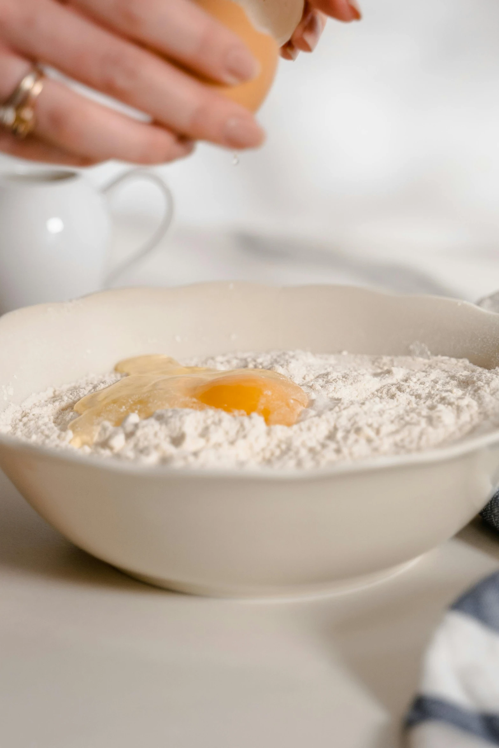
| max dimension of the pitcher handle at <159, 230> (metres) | 0.08 |
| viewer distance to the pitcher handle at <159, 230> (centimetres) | 83 |
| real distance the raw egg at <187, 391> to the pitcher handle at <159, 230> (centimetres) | 35 |
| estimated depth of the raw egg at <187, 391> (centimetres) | 49 |
